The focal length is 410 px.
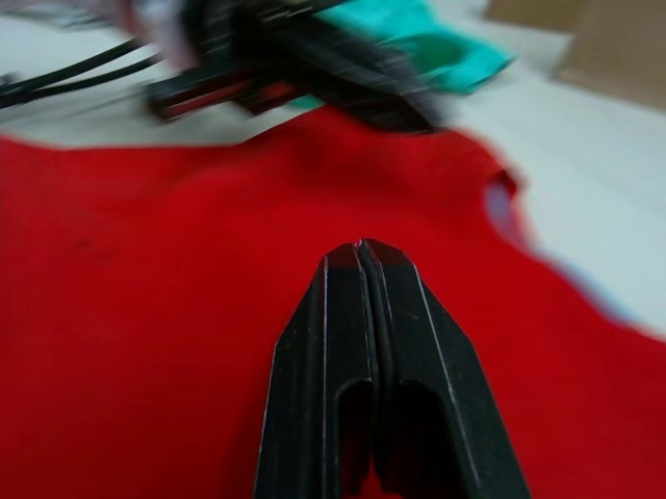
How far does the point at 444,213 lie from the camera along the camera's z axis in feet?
0.527

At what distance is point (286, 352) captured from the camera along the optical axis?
63 mm

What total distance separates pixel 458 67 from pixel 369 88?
198mm

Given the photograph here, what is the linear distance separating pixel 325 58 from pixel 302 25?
12mm

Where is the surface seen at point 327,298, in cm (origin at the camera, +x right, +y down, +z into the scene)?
(-0.1, 0.9, 6.8)

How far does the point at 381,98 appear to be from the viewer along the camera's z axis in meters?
0.138

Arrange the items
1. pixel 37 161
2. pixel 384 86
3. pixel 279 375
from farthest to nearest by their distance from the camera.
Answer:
pixel 37 161
pixel 384 86
pixel 279 375

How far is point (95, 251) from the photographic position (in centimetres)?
13.9

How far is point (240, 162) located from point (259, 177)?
13 mm

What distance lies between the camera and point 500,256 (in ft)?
0.481

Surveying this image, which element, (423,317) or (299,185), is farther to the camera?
(299,185)

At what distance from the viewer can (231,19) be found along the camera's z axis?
13.8 cm

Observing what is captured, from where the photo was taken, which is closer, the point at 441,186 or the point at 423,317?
the point at 423,317

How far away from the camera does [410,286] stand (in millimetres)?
72

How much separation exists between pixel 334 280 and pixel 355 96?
0.283 ft

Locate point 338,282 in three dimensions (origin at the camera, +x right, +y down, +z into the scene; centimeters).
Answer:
(0.1, 0.7, 7.2)

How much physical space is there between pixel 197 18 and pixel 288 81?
41 mm

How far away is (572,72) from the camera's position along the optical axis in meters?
0.350

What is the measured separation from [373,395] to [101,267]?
113 millimetres

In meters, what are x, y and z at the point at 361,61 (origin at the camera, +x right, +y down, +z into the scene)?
(0.010, -0.061, 0.135)

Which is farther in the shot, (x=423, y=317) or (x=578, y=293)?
(x=578, y=293)

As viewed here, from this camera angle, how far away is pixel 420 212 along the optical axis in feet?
0.524

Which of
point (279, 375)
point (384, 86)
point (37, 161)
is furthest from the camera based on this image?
point (37, 161)
